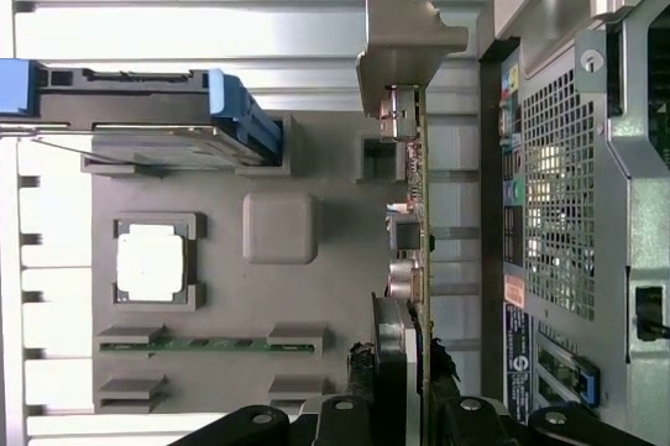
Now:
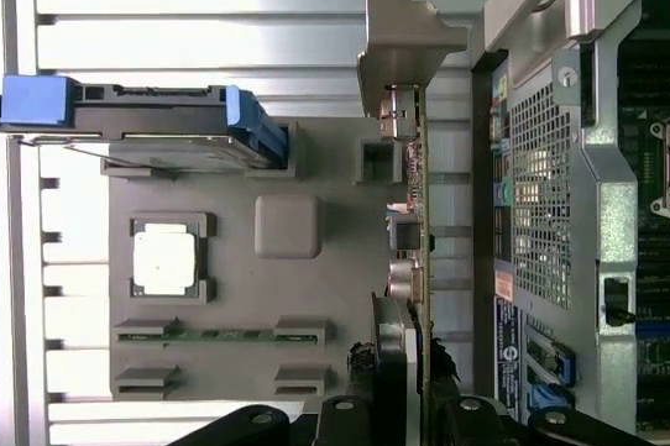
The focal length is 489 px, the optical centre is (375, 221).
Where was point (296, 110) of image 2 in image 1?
[291, 104]
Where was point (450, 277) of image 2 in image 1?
[455, 281]
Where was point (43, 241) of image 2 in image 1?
[22, 243]
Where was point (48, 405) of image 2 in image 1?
[27, 418]
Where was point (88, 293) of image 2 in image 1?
[69, 299]
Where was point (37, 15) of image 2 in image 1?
[15, 1]
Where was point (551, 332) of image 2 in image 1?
[567, 342]
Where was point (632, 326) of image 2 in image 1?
[666, 342]
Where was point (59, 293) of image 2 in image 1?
[39, 299]
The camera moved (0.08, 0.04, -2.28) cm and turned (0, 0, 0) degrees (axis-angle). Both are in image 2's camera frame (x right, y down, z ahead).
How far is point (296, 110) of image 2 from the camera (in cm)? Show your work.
Match in image 1: (291, 104)
Lens distortion: small
Corrected for the turn = (291, 104) rotated by (0, 0, 0) degrees = (291, 104)
Parallax in y = 104 - 110 = -6 px, too small to triangulate
Estimated depth ≈ 36.2 cm
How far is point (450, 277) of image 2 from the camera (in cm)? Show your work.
Match in image 1: (455, 281)
Lens distortion: small
Corrected for the turn = (455, 281) rotated by (0, 0, 0) degrees = (455, 281)
Parallax in x = 455 - 450 = 5 px, too small to triangulate
Estimated depth ≈ 36.6 cm
